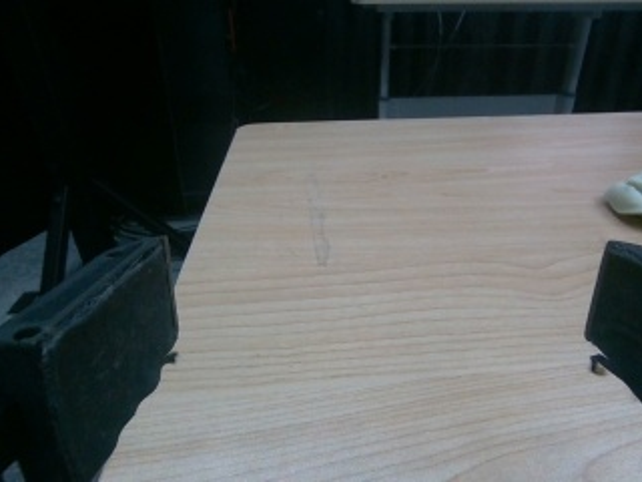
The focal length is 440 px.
Looking at point <622, 280> and point <289, 127>, what sits nearer the lens is point <622, 280>.
The difference in camera distance, point <315, 171> minus point <436, 300>, is 172 millimetres.
The difference in camera distance, point <380, 107> minus point <594, 165>, is 1120 millimetres.
The distance from the camera to point <490, 229> is 283 millimetres.
The direct distance between point <315, 171> and point <289, 127> works out to 167 millimetres.
